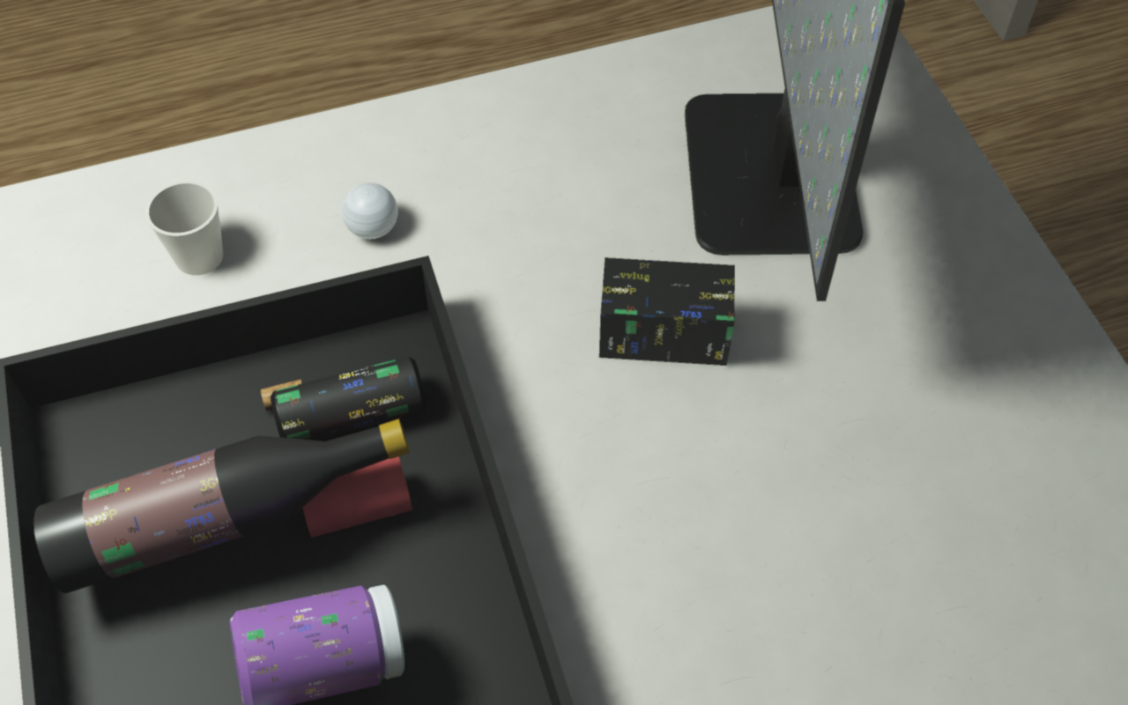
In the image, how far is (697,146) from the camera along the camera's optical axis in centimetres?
143.7

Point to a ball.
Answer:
[369,211]

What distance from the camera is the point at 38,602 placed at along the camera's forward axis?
1115 millimetres

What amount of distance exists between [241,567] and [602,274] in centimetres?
45.1

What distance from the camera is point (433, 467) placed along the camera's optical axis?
1227 mm

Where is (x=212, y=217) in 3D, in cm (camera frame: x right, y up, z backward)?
(-33.7, 13.0, -129.9)

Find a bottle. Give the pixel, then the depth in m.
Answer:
[196, 502], 1.088 m

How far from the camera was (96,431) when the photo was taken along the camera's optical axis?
124.9 centimetres

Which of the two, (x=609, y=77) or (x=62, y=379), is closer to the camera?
(x=62, y=379)

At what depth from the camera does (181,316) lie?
1.23 m

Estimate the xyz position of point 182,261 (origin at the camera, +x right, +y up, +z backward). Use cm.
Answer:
(-37.4, 9.0, -133.1)

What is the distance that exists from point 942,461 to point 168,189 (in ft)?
2.56

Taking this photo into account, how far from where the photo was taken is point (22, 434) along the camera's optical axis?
1.21 meters

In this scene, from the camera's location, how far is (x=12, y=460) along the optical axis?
3.774ft

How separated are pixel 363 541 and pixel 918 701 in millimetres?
487

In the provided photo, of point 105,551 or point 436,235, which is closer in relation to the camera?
point 105,551

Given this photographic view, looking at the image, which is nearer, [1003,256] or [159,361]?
[159,361]

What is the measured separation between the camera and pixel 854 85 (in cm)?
100.5

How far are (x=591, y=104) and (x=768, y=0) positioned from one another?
1123mm
